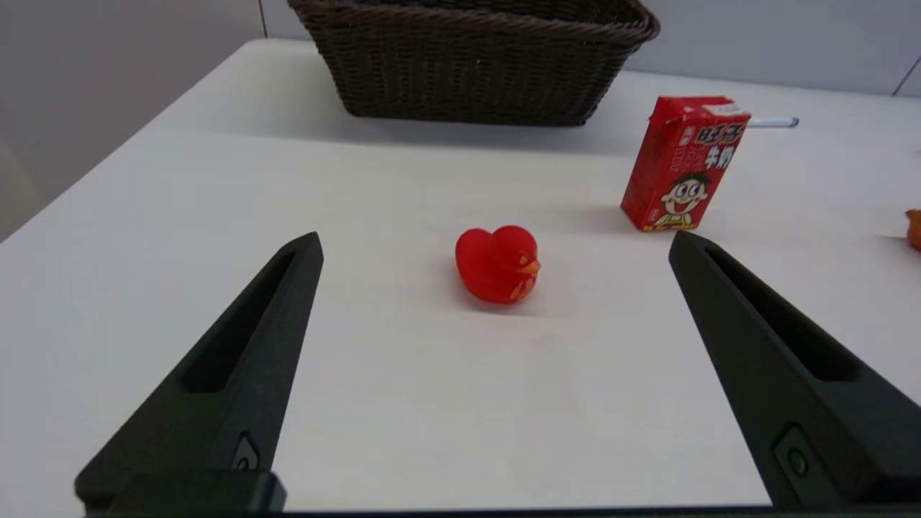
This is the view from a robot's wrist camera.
| the red carton major axis length (millimeters) | 90 |
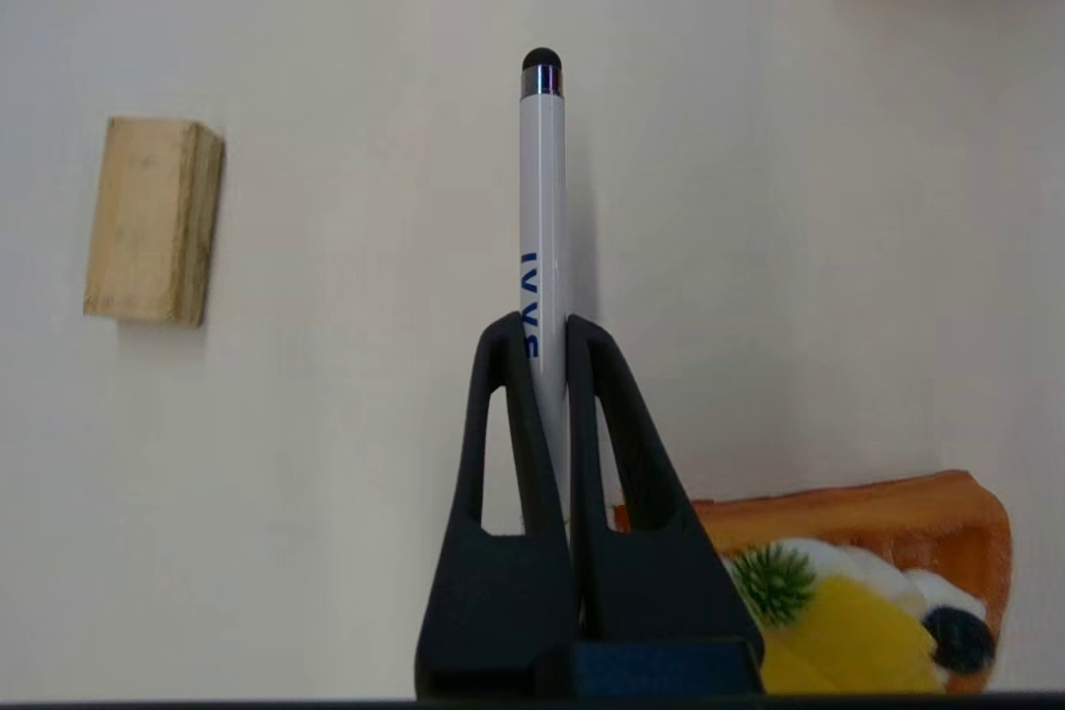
| the wooden block at (162, 154) major axis length (millimeters) | 58 |
